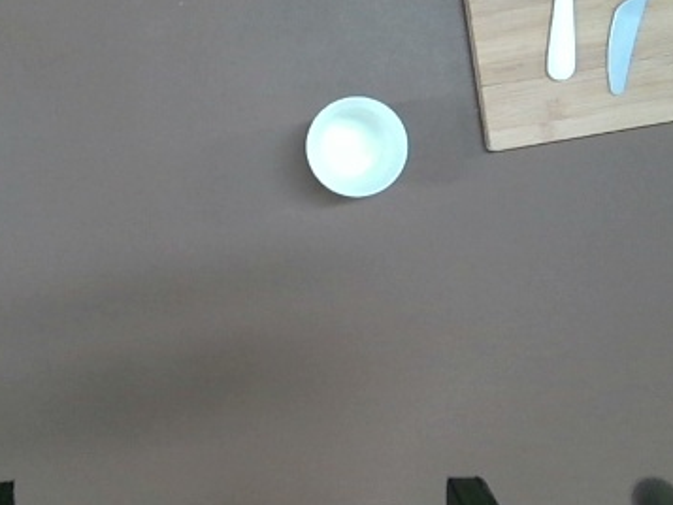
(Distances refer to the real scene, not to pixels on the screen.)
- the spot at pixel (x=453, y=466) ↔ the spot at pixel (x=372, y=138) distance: 31.5 cm.
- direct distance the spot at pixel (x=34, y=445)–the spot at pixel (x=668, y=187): 62.0 cm.
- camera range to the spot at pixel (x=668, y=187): 65.3 cm.
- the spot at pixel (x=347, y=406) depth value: 67.6 cm.
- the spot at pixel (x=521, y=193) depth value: 65.0 cm.
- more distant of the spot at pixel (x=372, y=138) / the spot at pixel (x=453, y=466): The spot at pixel (x=453, y=466).
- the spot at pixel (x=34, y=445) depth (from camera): 67.3 cm.
